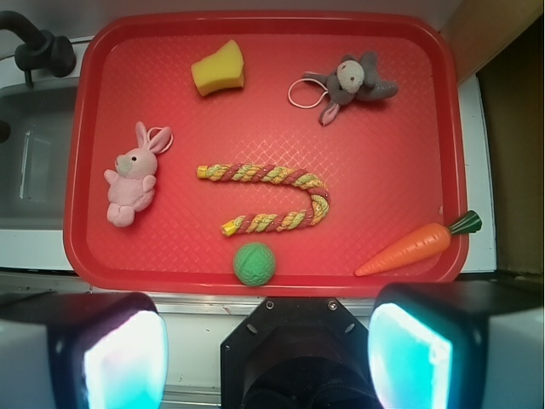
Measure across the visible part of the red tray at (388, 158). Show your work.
Physical size ≈ 41.2 cm
Opposite edges: (71, 154), (461, 154)
Size in the image = 461 - 71 = 390 px
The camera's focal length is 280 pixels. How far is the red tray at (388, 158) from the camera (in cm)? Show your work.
Distance from the camera = focal length × physical size / size in the image = 280 × 41.2 / 390 = 29.6 cm
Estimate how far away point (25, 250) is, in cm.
30.0
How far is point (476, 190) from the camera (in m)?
0.290
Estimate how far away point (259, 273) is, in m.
0.251
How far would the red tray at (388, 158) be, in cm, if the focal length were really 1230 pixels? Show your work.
Distance from the camera = focal length × physical size / size in the image = 1230 × 41.2 / 390 = 129.9 cm
